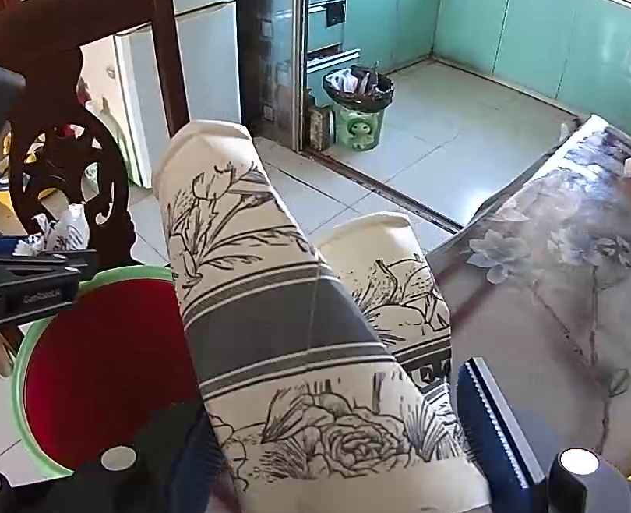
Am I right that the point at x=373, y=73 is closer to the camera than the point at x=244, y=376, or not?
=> no
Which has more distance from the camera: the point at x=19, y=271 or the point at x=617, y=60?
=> The point at x=617, y=60, I'd say.
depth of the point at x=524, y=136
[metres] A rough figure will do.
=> The camera is 2.07 meters from the point at x=524, y=136.
